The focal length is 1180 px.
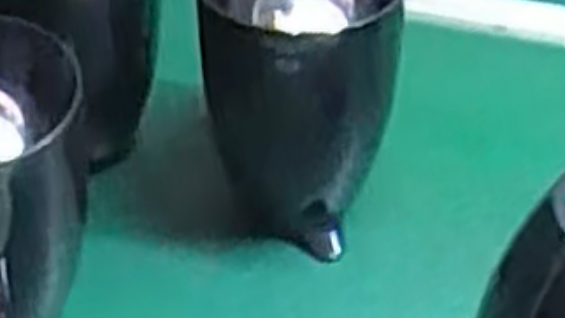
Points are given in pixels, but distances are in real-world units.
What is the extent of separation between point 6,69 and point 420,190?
29.7 centimetres

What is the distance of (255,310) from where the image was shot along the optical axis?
759 mm

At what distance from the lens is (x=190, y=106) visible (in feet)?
2.832

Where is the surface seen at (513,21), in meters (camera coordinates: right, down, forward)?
(0.183, -0.109, 0.948)

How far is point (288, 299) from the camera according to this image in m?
0.766

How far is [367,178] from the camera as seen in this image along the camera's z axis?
2.638ft

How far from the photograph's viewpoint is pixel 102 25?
75.1 centimetres

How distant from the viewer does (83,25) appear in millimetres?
752

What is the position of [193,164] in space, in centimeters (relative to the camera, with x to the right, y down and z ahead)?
(-6.6, 0.4, 87.4)

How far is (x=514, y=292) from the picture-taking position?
0.618 m

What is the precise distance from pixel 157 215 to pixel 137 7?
192mm

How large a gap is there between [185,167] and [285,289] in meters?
0.150

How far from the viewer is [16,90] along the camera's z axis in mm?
668

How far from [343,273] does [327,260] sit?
15 mm

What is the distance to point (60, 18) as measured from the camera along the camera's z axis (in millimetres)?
739

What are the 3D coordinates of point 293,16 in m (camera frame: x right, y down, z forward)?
(0.007, -0.087, 0.727)
